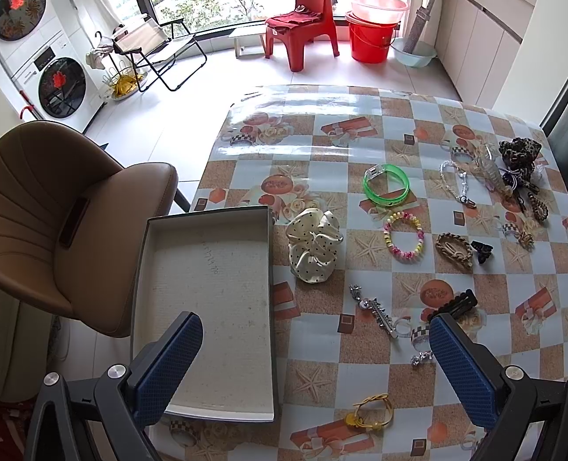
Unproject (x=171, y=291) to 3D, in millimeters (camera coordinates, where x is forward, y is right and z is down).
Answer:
(382, -174, 91)

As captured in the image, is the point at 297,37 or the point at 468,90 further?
the point at 297,37

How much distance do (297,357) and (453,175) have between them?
15.59 inches

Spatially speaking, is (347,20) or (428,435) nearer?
(428,435)

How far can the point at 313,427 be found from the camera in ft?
0.900

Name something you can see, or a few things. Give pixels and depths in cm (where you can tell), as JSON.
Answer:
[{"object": "green bangle", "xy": [386, 184]}, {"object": "empty grey box", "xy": [206, 288], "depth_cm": 37.6}, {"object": "silver hair pin", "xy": [383, 320], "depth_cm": 31.8}, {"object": "pastel bead bracelet", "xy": [404, 237]}, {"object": "cream dotted scrunchie", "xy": [314, 250], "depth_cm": 35.2}, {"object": "brown chair", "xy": [52, 222]}]

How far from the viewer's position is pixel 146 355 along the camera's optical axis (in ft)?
0.271

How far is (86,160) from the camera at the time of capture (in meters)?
0.648

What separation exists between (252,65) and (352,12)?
77.6 cm

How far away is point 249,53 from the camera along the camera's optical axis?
1741 millimetres

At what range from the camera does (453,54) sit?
1.129m

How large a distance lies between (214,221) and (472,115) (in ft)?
1.888

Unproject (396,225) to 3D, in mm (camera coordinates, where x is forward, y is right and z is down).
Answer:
(381, 168, -8)

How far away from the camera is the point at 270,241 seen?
370mm

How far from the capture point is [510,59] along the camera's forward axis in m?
0.616

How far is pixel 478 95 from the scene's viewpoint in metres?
0.947

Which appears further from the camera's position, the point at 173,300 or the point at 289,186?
the point at 289,186

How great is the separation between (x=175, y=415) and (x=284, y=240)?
1.020 feet
